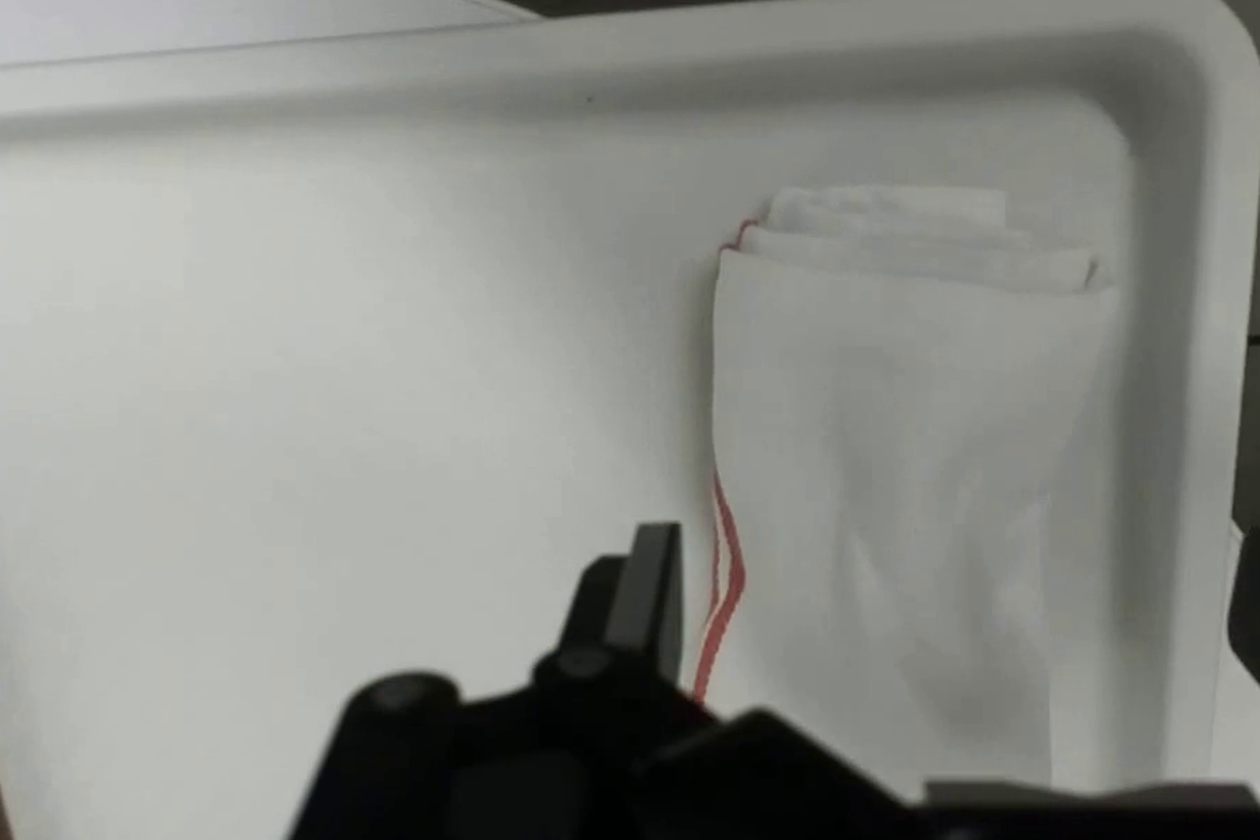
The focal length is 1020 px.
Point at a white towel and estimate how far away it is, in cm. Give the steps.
Location: (900, 381)
Endpoints: (716, 460), (1046, 507)
Size in pixels = √((1046 - 716)² + (507 - 460)²) = 333 px
True size ≈ 9.1 cm
Distance from the camera = focal length × true size / size in pixels = 1020 × 9.1 / 333 = 27.9 cm
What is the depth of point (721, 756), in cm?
9.2
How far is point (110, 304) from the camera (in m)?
0.290
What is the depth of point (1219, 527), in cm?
26.5
